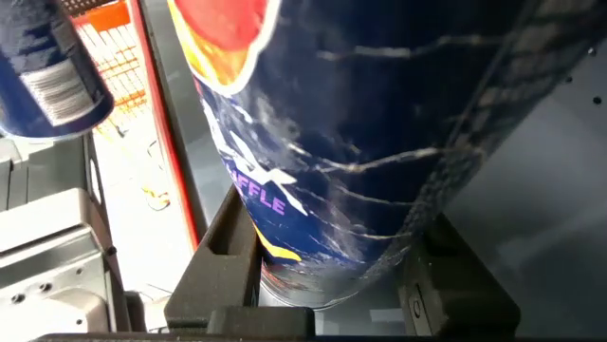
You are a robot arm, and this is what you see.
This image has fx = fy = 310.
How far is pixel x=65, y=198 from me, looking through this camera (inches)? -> The camera is 13.9 inches from pixel x=65, y=198.
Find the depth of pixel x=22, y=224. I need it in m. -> I'd say 0.334 meters.
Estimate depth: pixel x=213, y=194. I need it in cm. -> 22.6 centimeters from the camera.
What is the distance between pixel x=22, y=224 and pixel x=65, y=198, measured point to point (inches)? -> My estimate is 1.8 inches.
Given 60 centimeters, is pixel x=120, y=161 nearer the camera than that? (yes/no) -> no
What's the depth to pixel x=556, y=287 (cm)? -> 17.8 centimeters or so.
